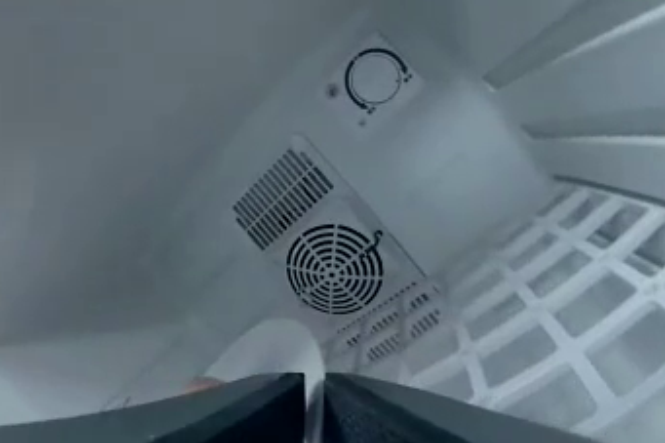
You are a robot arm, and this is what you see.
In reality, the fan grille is 8.4 centimeters wide.
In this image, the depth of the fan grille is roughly 24.5 centimeters.
